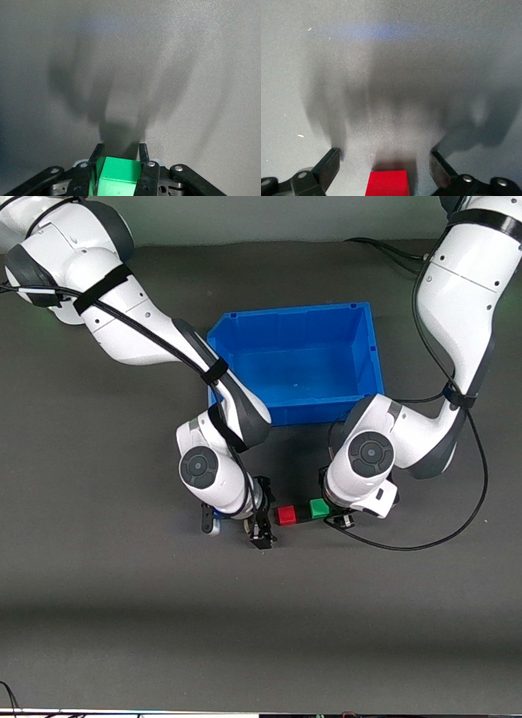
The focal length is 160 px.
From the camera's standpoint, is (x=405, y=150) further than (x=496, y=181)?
Yes

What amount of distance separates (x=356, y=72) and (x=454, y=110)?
0.247ft

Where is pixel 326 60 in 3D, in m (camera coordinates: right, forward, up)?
(-0.044, 0.105, 0.026)

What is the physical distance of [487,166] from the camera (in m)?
0.137

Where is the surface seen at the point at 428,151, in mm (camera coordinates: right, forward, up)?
(30, 134, -45)

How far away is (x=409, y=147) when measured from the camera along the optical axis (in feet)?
0.438

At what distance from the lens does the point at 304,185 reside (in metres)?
0.094

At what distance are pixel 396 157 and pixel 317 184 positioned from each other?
68mm

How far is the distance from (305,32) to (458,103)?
11.2 centimetres

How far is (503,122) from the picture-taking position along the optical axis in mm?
117

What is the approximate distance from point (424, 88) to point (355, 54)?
0.169ft

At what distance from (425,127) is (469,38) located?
69 mm

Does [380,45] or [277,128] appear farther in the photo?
[277,128]

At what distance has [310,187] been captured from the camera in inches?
3.43

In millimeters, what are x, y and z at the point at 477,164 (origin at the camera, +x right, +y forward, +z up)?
(74, 137, -58)

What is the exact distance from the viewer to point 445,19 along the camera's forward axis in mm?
90

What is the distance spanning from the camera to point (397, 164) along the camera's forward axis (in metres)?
0.143

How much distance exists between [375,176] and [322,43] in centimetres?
11.7

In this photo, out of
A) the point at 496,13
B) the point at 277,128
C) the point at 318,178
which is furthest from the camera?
the point at 277,128

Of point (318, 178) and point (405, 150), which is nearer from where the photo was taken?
point (318, 178)

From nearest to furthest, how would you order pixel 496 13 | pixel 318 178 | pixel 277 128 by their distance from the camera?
1. pixel 496 13
2. pixel 318 178
3. pixel 277 128

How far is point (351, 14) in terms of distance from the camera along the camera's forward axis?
9.2 cm

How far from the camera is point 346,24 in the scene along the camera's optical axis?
0.310 ft
